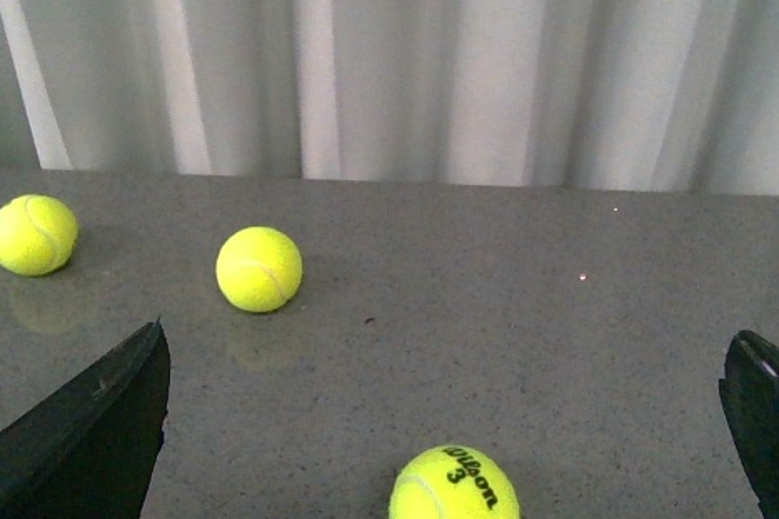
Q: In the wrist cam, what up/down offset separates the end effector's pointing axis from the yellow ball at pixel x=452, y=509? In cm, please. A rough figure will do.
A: down 22
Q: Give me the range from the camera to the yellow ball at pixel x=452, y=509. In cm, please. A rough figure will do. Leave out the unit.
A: 32
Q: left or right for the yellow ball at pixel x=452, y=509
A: right
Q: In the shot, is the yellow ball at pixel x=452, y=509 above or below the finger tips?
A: below
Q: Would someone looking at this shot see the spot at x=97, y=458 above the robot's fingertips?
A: no
